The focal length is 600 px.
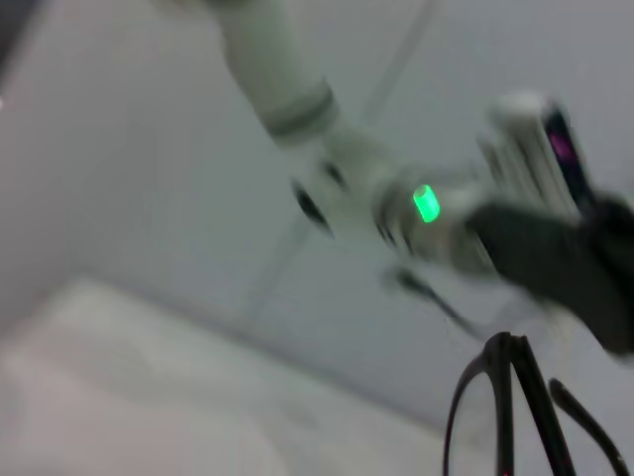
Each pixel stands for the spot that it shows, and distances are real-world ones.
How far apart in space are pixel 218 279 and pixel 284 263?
3.16 inches

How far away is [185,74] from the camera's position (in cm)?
63.8

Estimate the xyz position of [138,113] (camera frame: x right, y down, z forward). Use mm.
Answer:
(-196, -133, 638)

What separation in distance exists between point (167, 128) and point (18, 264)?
0.218 metres

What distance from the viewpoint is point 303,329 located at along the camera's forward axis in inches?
29.45

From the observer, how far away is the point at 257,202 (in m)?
0.690

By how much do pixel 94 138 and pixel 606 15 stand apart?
1.962ft

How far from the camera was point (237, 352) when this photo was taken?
2.223ft

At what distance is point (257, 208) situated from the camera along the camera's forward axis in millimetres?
692

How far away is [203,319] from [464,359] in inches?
14.11

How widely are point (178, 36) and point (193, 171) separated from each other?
141 mm

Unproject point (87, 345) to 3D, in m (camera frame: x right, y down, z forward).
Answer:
(-0.209, 0.094, 0.536)

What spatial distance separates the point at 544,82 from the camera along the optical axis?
0.729m

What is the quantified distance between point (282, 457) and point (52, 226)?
34.9cm

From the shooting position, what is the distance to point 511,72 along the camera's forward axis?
28.18 inches

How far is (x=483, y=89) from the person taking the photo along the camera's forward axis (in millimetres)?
715

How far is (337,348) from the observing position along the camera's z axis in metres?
0.767

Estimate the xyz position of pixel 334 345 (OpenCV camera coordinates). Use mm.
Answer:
(14, 135, 764)
